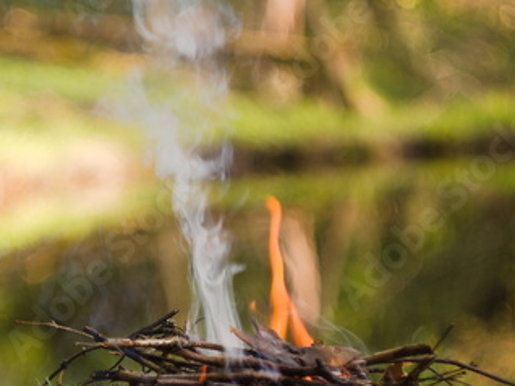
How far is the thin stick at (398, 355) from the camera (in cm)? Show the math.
Endpoints: (364, 361), (431, 346)
Physical size: about 19.9 cm
Size in pixels = sqrt((431 - 364)^2 + (361 - 346)^2) = 69 px
Focal length: about 1010 px
Depth = focal length * physical size / size in pixels = 1010 * 19.9 / 69 = 291.3 cm
